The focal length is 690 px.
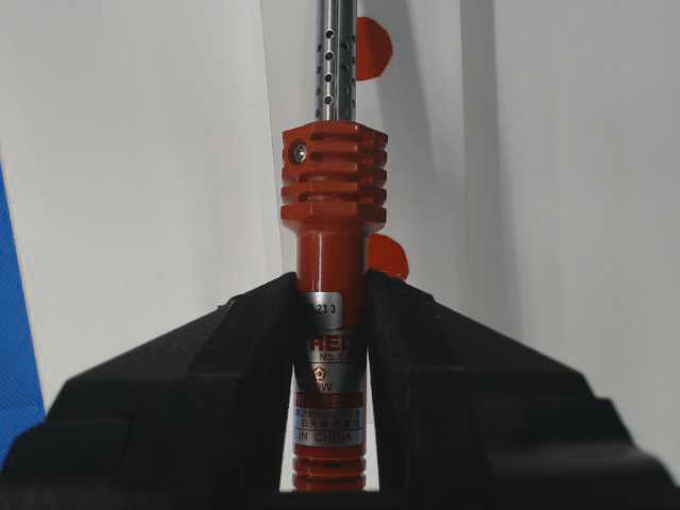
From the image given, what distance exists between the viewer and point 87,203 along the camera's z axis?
22.5 cm

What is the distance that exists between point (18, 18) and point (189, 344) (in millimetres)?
166

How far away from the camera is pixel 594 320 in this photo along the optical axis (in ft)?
0.761

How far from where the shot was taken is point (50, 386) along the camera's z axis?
0.234m

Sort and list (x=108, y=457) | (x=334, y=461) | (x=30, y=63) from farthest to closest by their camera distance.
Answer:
(x=30, y=63), (x=334, y=461), (x=108, y=457)

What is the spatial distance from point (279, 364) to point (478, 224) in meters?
0.120

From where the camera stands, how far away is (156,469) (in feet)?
0.230

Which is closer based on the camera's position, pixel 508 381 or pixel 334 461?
pixel 508 381

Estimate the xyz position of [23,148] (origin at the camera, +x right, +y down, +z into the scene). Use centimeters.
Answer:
(-10.0, -3.8, 22.2)

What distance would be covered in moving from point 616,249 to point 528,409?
0.168 metres

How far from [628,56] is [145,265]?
170mm

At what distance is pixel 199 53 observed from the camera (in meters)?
0.218

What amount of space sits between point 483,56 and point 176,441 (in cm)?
18.1

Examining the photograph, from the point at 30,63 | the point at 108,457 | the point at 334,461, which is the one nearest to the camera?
the point at 108,457

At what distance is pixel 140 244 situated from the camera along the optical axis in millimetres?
227

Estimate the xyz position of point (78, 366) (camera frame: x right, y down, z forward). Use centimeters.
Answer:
(-8.7, 3.4, 23.3)

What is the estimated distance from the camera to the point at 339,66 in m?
0.156

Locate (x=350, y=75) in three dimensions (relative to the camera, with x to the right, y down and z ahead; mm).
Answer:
(3, -43, 157)

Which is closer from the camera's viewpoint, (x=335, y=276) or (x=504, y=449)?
(x=504, y=449)

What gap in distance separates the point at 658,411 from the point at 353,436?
0.454 ft

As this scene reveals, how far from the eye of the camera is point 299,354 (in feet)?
0.499

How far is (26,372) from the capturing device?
0.240 meters

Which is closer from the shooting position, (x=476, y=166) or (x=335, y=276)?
(x=335, y=276)
